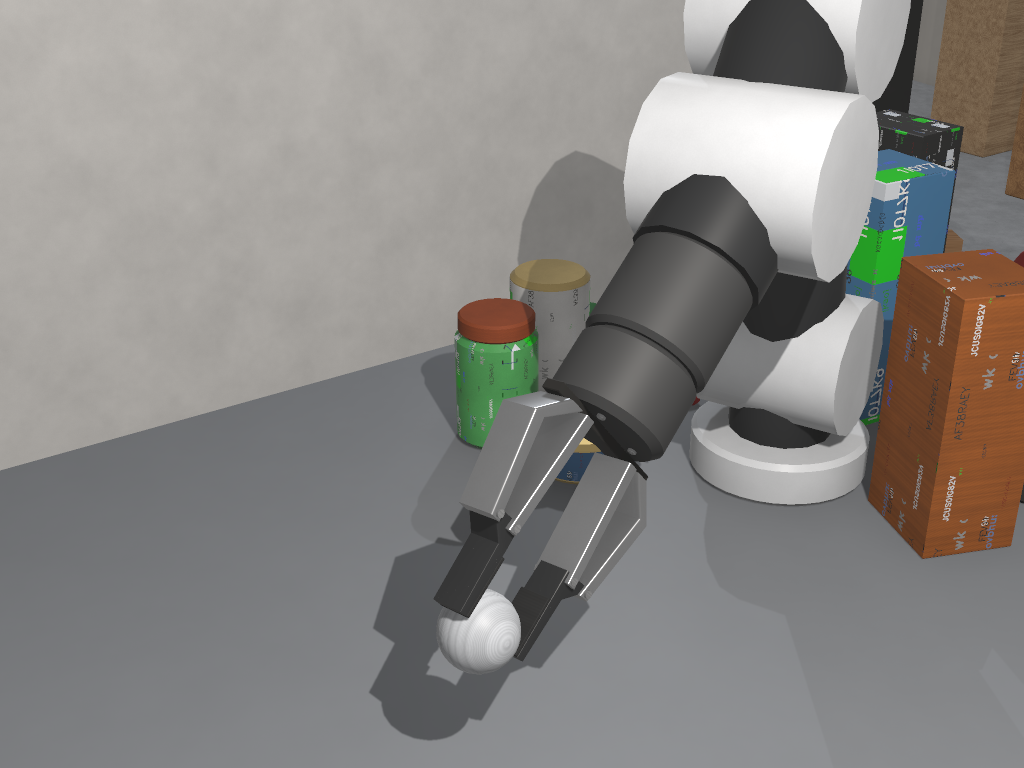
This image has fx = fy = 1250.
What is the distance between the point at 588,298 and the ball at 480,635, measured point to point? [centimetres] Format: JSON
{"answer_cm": 46.1}
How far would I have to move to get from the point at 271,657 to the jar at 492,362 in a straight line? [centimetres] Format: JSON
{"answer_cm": 29.8}
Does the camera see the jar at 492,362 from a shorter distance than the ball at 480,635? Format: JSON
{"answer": false}
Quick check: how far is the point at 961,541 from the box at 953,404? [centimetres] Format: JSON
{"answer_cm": 11.1}
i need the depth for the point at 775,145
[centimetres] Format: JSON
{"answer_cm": 66.1}
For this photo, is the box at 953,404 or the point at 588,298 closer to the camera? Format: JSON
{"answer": "box at 953,404"}
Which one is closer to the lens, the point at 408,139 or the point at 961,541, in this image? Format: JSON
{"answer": "point at 961,541"}
